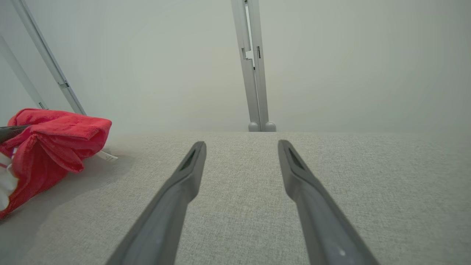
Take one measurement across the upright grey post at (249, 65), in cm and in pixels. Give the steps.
Physical span ~ 7.5 cm
Endpoints: (241, 67), (263, 64)
Span in pixels = sqrt((263 - 241)**2 + (67 - 64)**2) = 22 px
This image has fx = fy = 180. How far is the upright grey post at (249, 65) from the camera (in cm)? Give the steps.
Depth = focal length * physical span / span in pixels = 180 * 7.5 / 22 = 61.4 cm
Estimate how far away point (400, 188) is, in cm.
19.5
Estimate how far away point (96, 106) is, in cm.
97.0
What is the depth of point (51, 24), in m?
0.779
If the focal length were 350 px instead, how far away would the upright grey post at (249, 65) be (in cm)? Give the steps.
Depth = focal length * physical span / span in pixels = 350 * 7.5 / 22 = 119.3 cm
